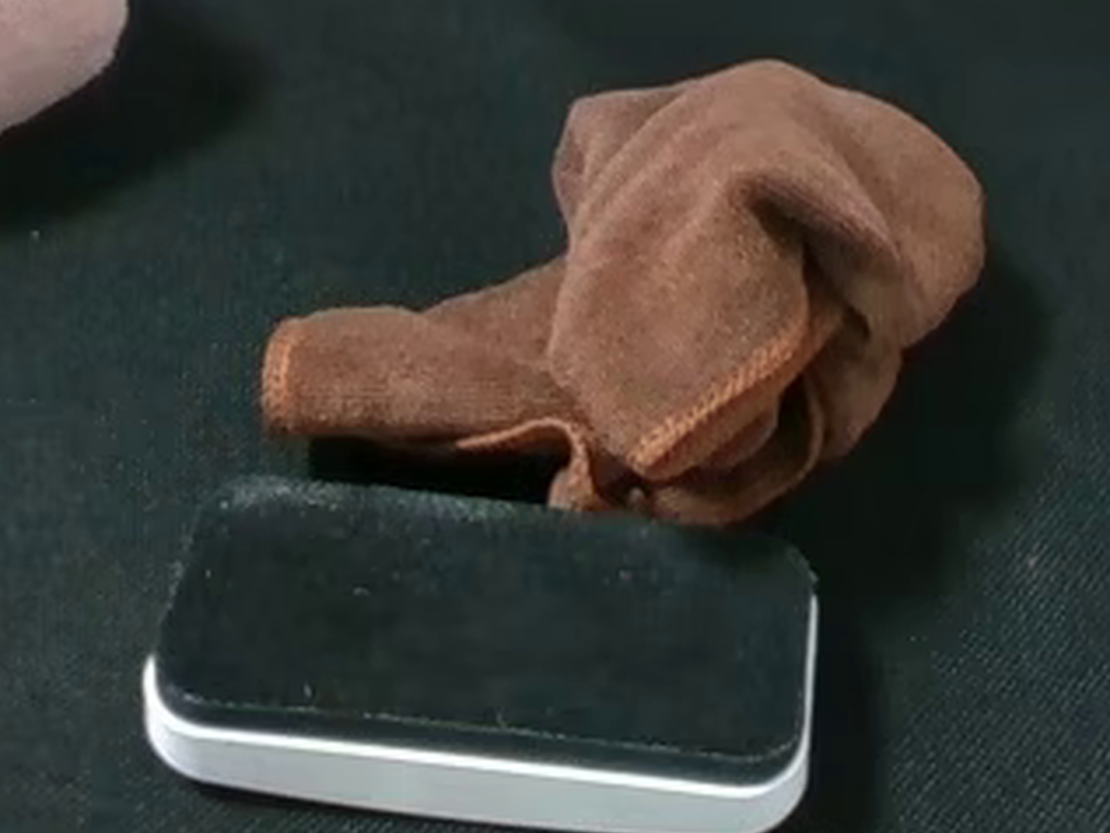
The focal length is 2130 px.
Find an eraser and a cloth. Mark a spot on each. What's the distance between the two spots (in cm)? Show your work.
Eraser: pixel (484, 656), depth ≈ 40.9 cm
Cloth: pixel (705, 292), depth ≈ 41.4 cm
Difference across the image ≈ 8.2 cm
Depth difference = 41.4 − 40.9 = 0.5 cm
Distance = √(difference across the image² + depth difference²) = √(8.2² + 0.5²) = 8.2 cm
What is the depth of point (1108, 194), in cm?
56.0
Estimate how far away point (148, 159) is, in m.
0.532
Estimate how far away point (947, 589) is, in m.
0.468
